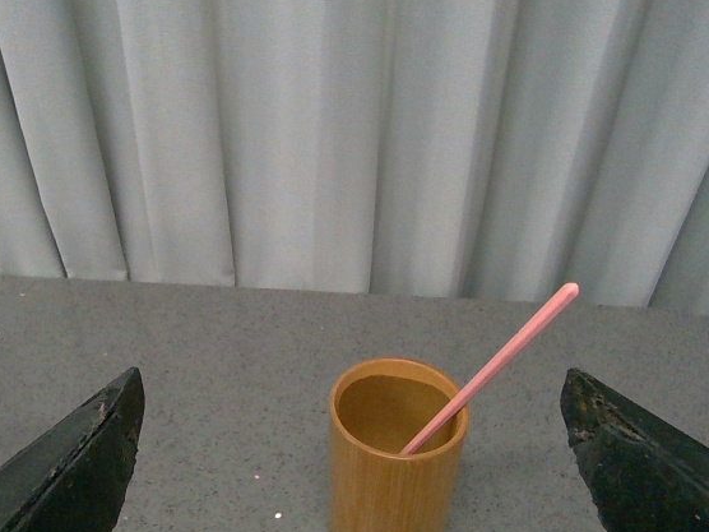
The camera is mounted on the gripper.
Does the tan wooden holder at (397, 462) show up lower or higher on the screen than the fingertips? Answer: The tan wooden holder at (397, 462) is lower in the photo.
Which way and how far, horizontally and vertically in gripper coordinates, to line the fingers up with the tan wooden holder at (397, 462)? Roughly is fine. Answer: Move 0.04 meters right and 0.16 meters down.
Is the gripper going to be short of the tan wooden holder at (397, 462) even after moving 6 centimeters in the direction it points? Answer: yes
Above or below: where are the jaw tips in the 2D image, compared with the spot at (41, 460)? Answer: The jaw tips appear above the spot at (41, 460) in the 2D image.
